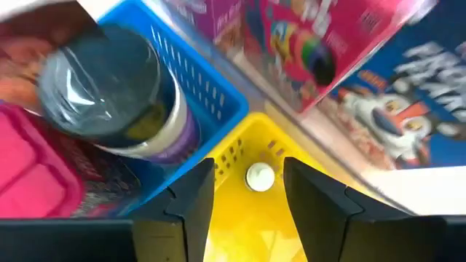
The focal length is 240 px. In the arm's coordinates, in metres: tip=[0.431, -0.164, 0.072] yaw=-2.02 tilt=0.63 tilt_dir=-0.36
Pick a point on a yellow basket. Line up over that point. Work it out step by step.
Yellow basket: pixel (253, 233)
Spot straight below the gripper: (253, 176)
Offset right in the image: about 0.000 m
Offset up in the image: about -0.039 m
Image right, in the arm's axes = (cos(yaw), sin(yaw)) = (cos(-2.02), sin(-2.02)) = (-0.434, -0.901)
Image up, in the arm's axes = (-sin(yaw), cos(yaw)) = (0.901, -0.434)
Move = offset right * image right + offset up * image up = 0.000 * (-0.434, -0.901) + (-0.039) * (0.901, -0.434) = (-0.035, 0.017) m
Goal = tip + move = (0.431, -0.164) + (-0.035, 0.017) = (0.396, -0.147) m
Length of the move = sqrt((-0.035)^2 + 0.017^2) = 0.039 m
Lined up before the move (within 0.02 m)? 0.039 >= 0.02, so no
